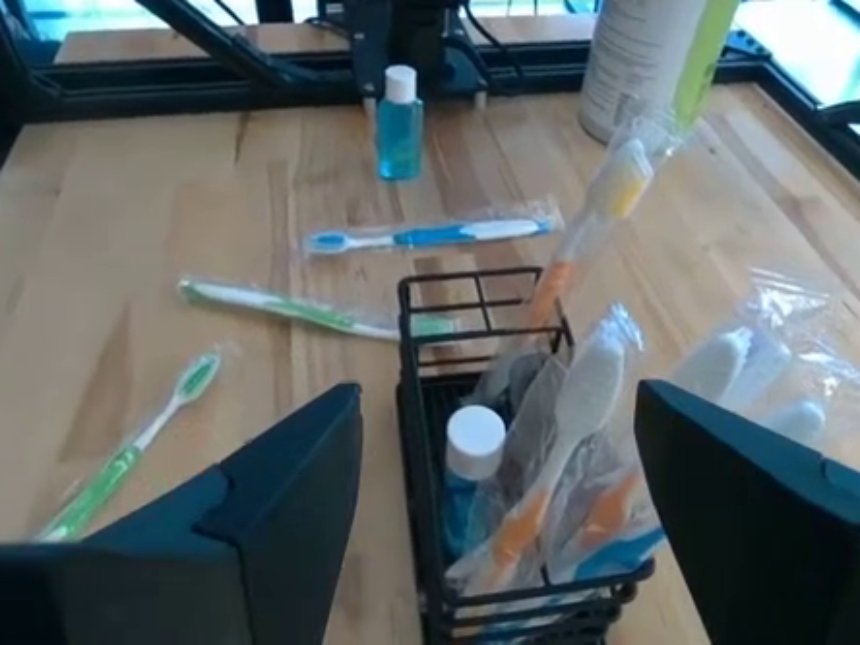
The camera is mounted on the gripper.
**Is the white cap at (x=473, y=425) or is the blue toothbrush at (x=328, y=241) the farther one from the camera?**
blue toothbrush

**I need the width of the white cap at (x=473, y=425). I need it in centimetres. Digits only.**
2.1

